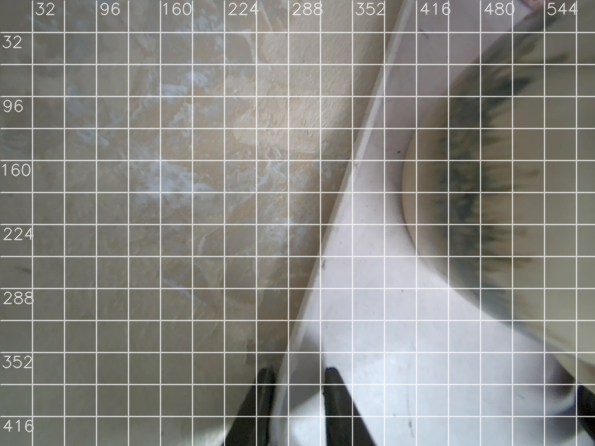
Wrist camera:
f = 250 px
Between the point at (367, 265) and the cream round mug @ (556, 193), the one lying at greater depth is the point at (367, 265).
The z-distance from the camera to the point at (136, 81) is 9 cm.
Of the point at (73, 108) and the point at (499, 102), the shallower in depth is the point at (499, 102).
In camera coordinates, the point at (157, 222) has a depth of 9 cm.
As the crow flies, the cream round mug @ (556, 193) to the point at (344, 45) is 9 cm.
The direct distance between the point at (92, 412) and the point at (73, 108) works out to 10 cm.
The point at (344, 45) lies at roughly 11 cm from the camera.
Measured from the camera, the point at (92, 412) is 9 cm away.
